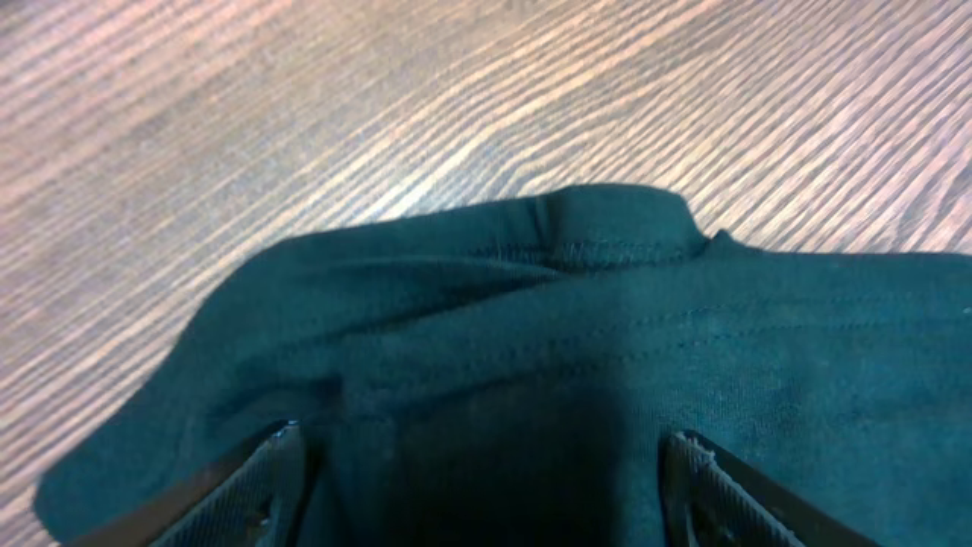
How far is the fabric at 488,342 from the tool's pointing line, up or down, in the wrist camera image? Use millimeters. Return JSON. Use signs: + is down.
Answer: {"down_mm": -14}
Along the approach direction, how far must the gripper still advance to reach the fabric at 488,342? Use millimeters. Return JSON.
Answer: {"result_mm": 16}
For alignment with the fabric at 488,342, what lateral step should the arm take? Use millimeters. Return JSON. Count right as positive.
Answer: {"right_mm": 1}
